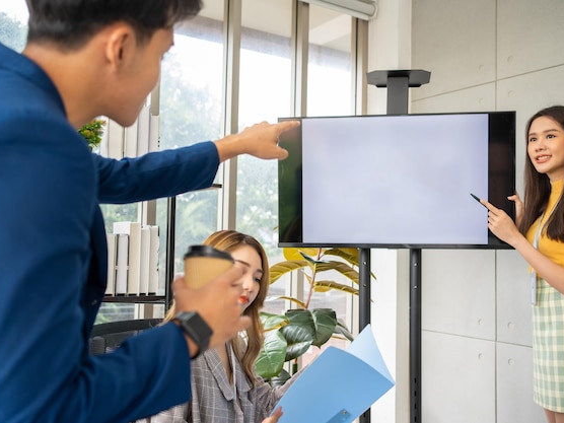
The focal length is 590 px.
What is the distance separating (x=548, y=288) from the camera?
2452 mm

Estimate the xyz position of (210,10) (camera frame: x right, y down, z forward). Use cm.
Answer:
(-44, -123, 361)

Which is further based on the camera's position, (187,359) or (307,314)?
(307,314)

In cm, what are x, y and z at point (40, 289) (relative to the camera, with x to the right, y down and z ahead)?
(-24, 8, 59)

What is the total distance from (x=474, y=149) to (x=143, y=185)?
1.75 metres

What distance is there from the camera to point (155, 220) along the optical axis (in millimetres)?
3329

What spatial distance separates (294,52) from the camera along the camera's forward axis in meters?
4.00

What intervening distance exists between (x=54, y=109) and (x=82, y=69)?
0.30ft

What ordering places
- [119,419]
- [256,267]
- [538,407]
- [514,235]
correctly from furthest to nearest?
[538,407] → [514,235] → [256,267] → [119,419]

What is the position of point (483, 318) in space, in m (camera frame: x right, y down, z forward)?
(1.18, 0.63, 3.45)

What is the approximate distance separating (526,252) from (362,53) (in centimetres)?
230

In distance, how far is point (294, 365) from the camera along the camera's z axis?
330 centimetres

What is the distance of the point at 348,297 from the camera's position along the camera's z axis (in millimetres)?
4228

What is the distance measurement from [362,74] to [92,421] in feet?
12.9

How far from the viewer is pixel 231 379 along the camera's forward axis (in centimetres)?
187

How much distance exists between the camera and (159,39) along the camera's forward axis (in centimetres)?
77

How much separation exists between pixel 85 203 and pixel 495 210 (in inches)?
84.1

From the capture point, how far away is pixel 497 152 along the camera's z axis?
251cm

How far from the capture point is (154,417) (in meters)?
1.69

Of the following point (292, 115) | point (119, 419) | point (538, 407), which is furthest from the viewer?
point (292, 115)

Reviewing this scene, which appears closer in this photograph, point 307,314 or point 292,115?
point 307,314

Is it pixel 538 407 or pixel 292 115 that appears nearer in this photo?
pixel 538 407

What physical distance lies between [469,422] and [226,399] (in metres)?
2.23
